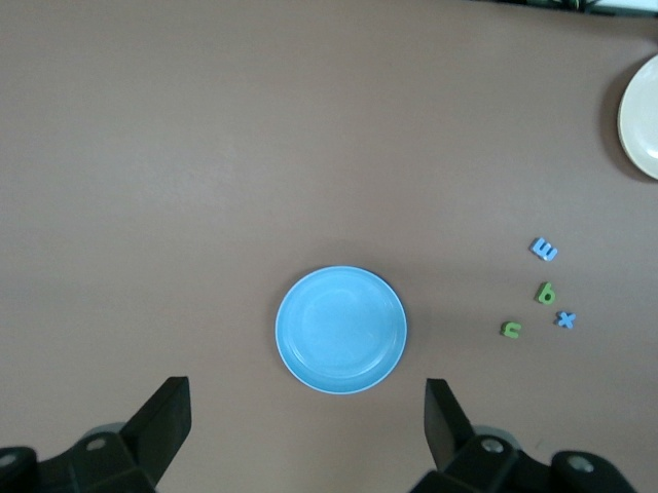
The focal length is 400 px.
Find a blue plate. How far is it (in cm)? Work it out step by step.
Location: (341, 320)
Edges: (276, 330), (406, 330)
Span in pixels = 406 - 276 = 130 px
True span: about 19.9 cm
Depth = focal length * true span / span in pixels = 400 * 19.9 / 130 = 61.2 cm
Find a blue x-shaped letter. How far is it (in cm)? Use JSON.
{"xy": [565, 318], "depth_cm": 63.4}
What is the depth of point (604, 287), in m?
0.638
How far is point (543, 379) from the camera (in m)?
0.646
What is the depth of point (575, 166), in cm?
62.2
